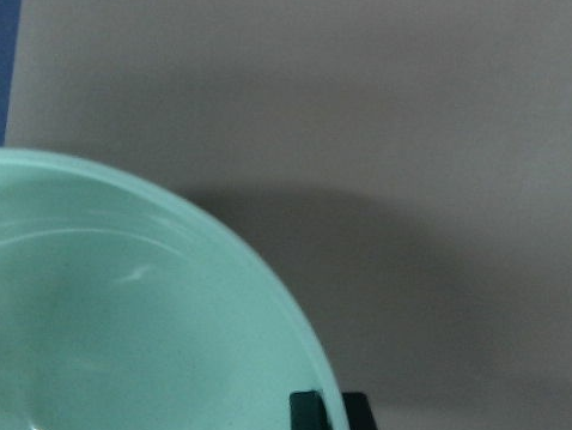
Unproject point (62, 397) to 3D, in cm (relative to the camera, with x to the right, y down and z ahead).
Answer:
(-7.5, 6.1, 18.7)

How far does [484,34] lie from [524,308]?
0.09 meters

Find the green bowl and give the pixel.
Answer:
(80, 334)

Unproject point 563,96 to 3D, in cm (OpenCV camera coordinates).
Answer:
(8.9, -3.8, 18.0)

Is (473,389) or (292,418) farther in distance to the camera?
(473,389)

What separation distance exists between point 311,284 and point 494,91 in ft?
0.28

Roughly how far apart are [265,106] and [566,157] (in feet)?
0.33

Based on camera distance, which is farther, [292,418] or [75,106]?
[75,106]

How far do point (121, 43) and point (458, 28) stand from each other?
108 mm

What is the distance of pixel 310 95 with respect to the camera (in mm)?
181

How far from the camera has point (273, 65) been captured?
0.592ft

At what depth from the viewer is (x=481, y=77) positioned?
0.18 m

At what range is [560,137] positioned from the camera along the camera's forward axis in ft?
0.60

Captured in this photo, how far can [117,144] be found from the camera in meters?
0.19

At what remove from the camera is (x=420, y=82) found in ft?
0.59

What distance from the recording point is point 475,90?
0.18 metres

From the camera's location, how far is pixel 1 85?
0.625 feet
